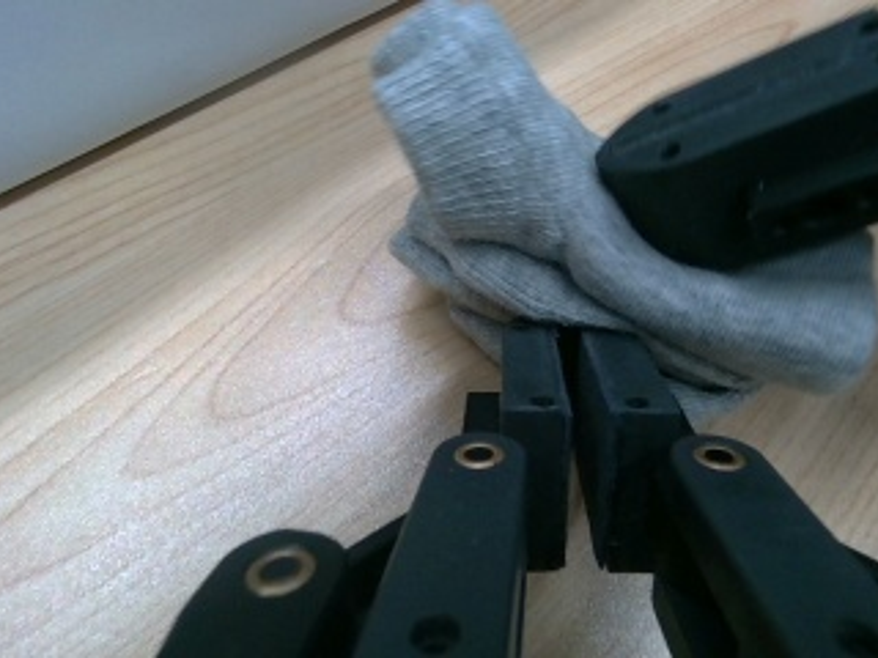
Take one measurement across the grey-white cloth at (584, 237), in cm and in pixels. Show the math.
True size ≈ 7.5 cm
Endpoints: (387, 119), (834, 388)
Size in pixels = √((834 - 387)² + (388 - 119)²) = 522 px
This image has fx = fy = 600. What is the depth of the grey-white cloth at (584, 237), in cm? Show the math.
Depth = focal length × true size / size in pixels = 600 × 7.5 / 522 = 8.6 cm
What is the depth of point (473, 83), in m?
0.079
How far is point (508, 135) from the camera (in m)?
0.081
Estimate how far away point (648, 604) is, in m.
0.096
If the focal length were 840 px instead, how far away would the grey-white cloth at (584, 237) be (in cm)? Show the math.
Depth = focal length × true size / size in pixels = 840 × 7.5 / 522 = 12.1 cm
